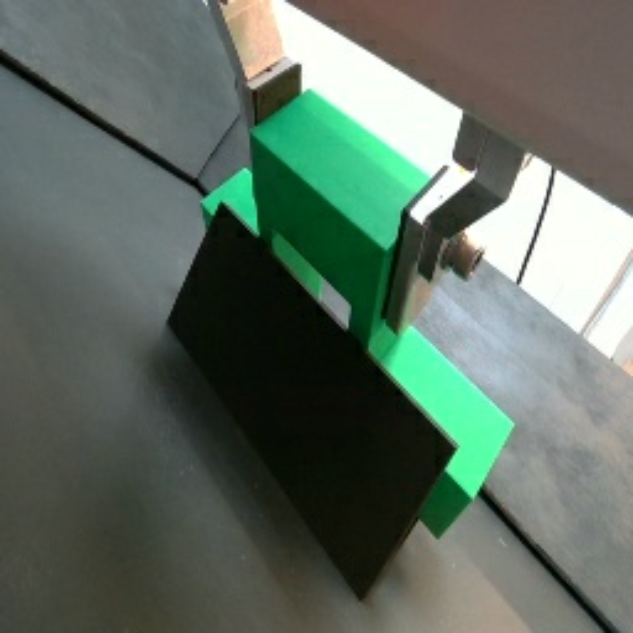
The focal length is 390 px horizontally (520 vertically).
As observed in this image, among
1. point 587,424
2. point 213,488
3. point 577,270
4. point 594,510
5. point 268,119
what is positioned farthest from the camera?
point 577,270

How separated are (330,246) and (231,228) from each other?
54 mm

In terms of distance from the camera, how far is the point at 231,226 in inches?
6.45

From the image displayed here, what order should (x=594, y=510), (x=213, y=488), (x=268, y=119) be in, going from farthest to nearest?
(x=594, y=510) > (x=268, y=119) > (x=213, y=488)

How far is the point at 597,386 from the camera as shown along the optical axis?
370 mm

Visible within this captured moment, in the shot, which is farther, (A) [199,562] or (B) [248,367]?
(B) [248,367]

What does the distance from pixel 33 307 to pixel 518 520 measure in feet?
1.111

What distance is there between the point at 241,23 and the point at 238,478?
11.5 centimetres

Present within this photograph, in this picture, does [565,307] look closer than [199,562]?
No

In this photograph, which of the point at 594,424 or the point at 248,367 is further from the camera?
the point at 594,424

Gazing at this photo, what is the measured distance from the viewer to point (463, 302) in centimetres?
41.5

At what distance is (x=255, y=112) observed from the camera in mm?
137

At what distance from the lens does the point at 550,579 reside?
282 millimetres

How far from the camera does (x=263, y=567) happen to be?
108 millimetres

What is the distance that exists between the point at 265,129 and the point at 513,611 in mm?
212

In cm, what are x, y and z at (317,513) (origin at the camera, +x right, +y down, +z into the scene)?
(0.3, 5.1, 13.5)

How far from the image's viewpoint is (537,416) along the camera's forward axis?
0.353 m

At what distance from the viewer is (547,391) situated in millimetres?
366

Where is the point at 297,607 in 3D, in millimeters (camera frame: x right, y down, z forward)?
(-3, 60, 106)

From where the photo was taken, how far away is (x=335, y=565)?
0.130m

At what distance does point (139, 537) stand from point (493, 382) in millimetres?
354

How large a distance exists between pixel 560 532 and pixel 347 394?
274 millimetres

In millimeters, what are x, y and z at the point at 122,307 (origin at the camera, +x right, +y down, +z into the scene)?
(-78, -4, 161)
